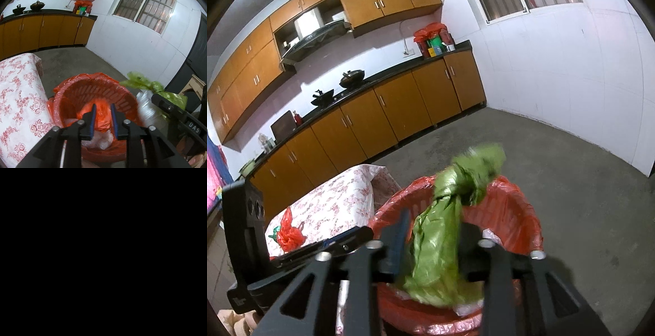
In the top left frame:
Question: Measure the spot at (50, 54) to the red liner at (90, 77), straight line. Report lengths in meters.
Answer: 1.365 meters.

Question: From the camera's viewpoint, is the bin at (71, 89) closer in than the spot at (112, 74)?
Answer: Yep.

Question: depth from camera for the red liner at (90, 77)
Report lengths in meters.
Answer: 0.293 meters.

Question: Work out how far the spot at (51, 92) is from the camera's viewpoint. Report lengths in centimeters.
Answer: 73.4 centimeters.

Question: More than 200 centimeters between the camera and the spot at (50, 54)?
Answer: Nope.

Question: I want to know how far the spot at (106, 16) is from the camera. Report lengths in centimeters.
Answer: 133.9 centimeters.

